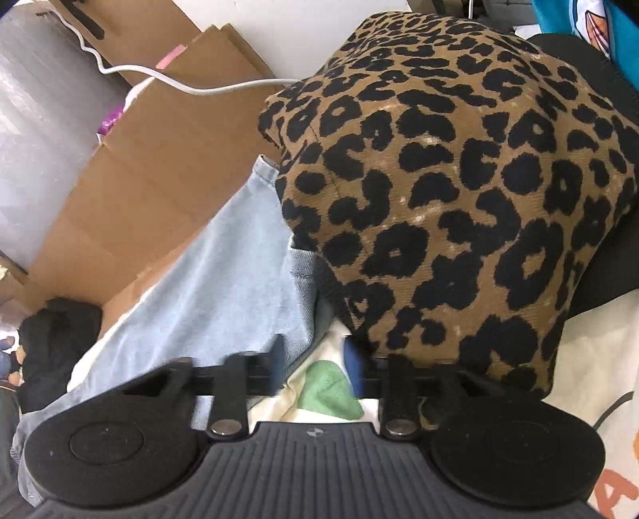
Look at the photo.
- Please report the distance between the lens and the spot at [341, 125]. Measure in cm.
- 11.8 cm
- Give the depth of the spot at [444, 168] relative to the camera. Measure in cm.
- 10.4 cm
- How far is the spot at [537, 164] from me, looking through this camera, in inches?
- 3.5 in
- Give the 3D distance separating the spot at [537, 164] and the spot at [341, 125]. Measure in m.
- 0.086 m
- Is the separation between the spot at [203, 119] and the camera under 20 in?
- yes
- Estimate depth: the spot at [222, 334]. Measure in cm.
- 26.8 cm
